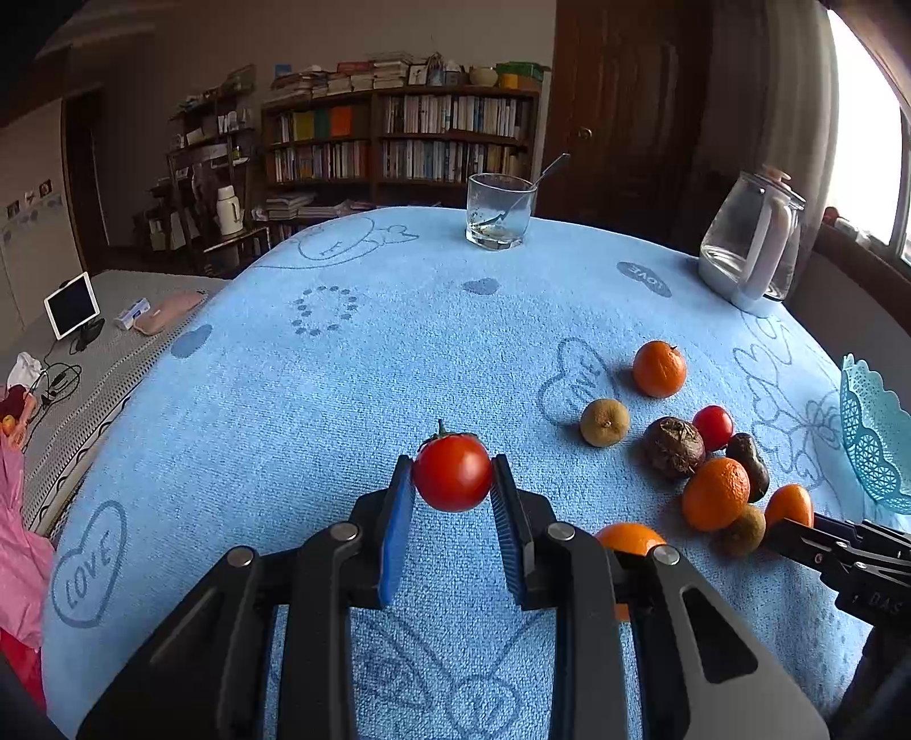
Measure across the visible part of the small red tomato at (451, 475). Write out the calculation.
Real size ~ 2.8 cm
Opposite edges: (436, 508), (471, 434)
Size in the image = sqrt((471 - 436)**2 + (508 - 434)**2) = 82 px
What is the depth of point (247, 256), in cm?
172.0
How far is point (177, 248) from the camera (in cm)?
215.5
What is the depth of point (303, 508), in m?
0.136
